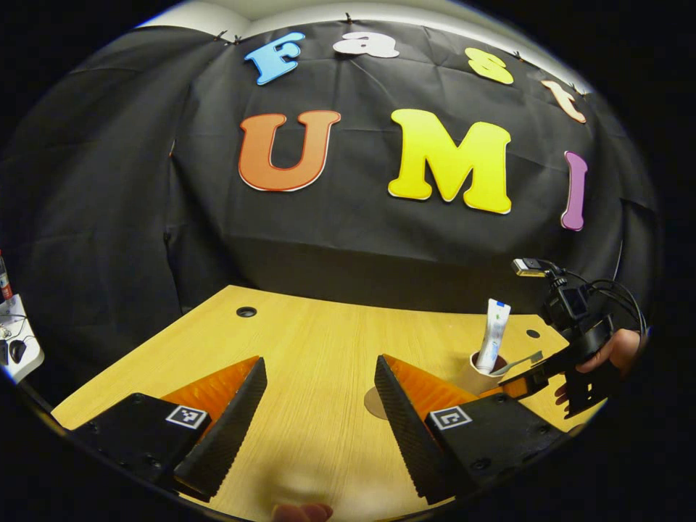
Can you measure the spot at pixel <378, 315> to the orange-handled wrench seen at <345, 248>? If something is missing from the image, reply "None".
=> None
How far does the spot at pixel <481, 376> lie from the point of view of this shot?
=> approx. 26cm
The spot at pixel <330, 331> — depth?
=> approx. 47cm
Are the camera and the coaster more than 20cm apart? Answer yes or no. If something is missing from the image, reply "None".
=> yes
Locate the cup and estimate the distance from the camera (cm). If something is missing from the image, reply "None".
=> <478, 378>, 26cm
